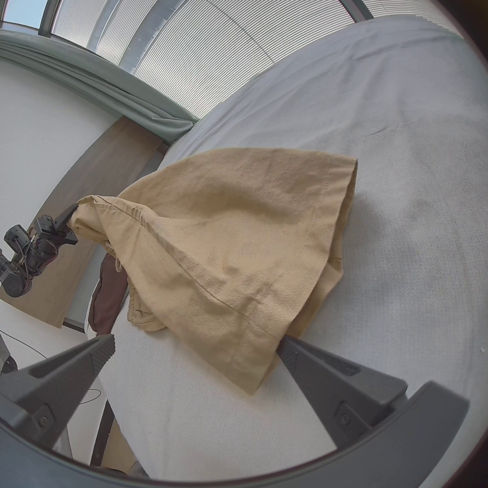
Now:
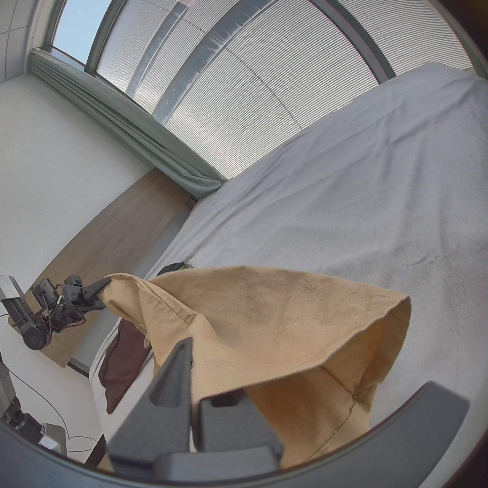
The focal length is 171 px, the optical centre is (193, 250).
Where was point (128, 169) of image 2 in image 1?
[95, 121]
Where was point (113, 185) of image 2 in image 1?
[80, 140]
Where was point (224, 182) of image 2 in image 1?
[197, 121]
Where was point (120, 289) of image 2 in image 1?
[85, 210]
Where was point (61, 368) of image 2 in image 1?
[57, 328]
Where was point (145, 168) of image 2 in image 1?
[112, 117]
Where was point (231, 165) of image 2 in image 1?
[204, 105]
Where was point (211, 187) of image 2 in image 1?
[183, 128]
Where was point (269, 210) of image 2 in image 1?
[234, 129]
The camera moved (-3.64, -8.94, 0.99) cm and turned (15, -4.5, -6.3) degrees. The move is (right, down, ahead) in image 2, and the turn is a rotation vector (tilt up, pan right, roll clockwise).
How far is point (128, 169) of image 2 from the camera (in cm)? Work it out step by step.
In image 1: (95, 121)
Lens distortion: too large to triangulate
Depth by eye ≈ 127.2 cm
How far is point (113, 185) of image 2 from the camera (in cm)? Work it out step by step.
In image 1: (80, 140)
Lens distortion: too large to triangulate
Depth by eye ≈ 115.4 cm
